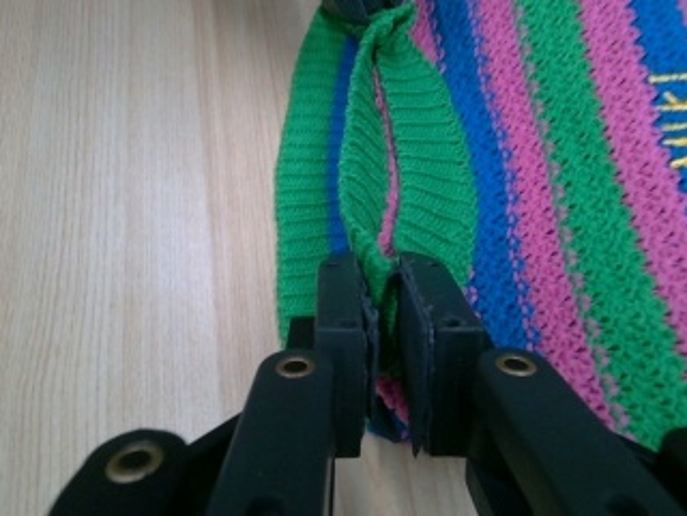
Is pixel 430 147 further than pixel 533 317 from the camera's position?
Yes

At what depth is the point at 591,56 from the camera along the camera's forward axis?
131mm

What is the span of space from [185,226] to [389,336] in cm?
8.6

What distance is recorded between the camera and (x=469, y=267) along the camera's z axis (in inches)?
4.65

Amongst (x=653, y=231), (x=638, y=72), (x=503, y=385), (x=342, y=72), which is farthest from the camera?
(x=342, y=72)

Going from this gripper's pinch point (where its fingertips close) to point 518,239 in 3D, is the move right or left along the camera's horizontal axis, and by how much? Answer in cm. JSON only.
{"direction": "right", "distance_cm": 3.5}

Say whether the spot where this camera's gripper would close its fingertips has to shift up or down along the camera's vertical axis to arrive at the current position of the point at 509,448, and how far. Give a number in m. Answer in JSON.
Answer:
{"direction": "down", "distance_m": 0.017}

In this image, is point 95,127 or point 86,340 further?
point 95,127

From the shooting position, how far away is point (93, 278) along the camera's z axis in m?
0.145

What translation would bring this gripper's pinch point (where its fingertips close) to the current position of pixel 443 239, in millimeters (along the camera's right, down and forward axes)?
(18, -11, 9)

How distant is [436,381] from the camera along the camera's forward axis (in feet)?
0.243

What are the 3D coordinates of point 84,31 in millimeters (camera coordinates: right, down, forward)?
(-104, -91, 186)

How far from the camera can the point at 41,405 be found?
131 millimetres

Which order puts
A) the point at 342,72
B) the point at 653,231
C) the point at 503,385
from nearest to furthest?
the point at 503,385 < the point at 653,231 < the point at 342,72

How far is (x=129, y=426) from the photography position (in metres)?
0.128

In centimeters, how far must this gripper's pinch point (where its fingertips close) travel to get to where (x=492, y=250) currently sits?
3.1

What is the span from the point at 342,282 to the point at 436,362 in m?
0.026

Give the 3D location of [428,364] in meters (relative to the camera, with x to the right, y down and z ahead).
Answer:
(0.013, 0.017, 0.074)

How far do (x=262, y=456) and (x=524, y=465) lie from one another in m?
0.030

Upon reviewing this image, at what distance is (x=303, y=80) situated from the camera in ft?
0.548

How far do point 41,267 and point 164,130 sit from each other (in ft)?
0.202

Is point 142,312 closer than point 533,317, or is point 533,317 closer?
point 533,317

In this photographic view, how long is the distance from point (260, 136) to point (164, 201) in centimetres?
4.0

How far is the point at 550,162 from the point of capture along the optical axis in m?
0.123

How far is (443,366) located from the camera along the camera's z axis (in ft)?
0.242

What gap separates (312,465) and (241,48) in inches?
6.70

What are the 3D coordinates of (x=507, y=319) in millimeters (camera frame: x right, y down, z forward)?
(38, 14, 108)
